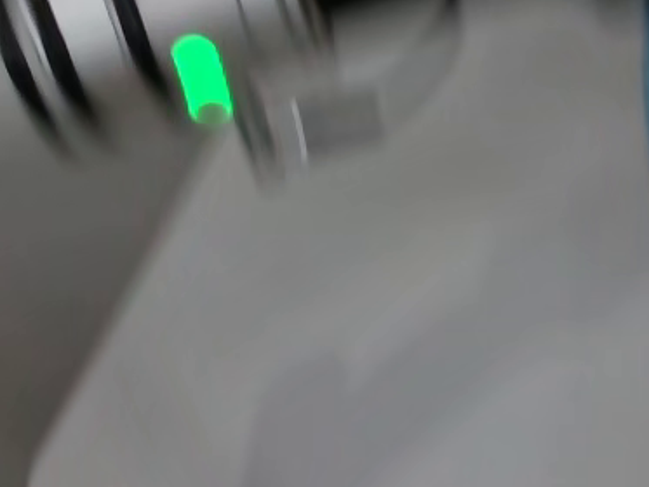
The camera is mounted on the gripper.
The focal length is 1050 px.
The point at 582,233 appears at a camera distance of 453 mm.
The range from the camera to the point at 646,466 is 396 mm.
Seen from the camera, of the point at 484,162 and the point at 162,440 the further one is the point at 162,440.
As the crow flies, the point at 646,466 to the point at 162,440 is 351 mm.
The camera sees the point at 482,192 at a depth of 509 mm.
A string stretched from the point at 582,233 to the point at 484,162 would measure 77 mm.
Looking through the camera, the point at 515,336 is about 465 mm away.
